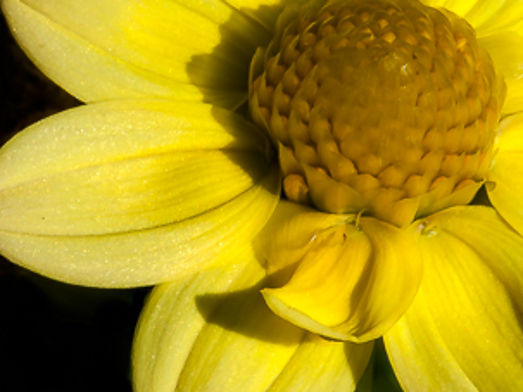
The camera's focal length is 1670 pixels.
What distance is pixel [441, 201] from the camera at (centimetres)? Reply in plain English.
The distance from the camera to pixel [441, 201] is 16.9 cm.
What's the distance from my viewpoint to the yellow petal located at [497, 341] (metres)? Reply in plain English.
The yellow petal located at [497, 341] lies at roughly 0.163 m from the camera.
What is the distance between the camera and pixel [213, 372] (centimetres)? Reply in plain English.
The distance between the lens and pixel [213, 372] is 16.0 cm.
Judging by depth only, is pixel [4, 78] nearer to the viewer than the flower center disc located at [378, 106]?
no
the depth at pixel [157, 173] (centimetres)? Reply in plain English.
Pixel [157, 173] sits 16.8 cm from the camera.
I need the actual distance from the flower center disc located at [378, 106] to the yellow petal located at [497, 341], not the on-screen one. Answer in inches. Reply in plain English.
The estimated distance from the yellow petal located at [497, 341] to the flower center disc located at [378, 106] is 1.0 in.
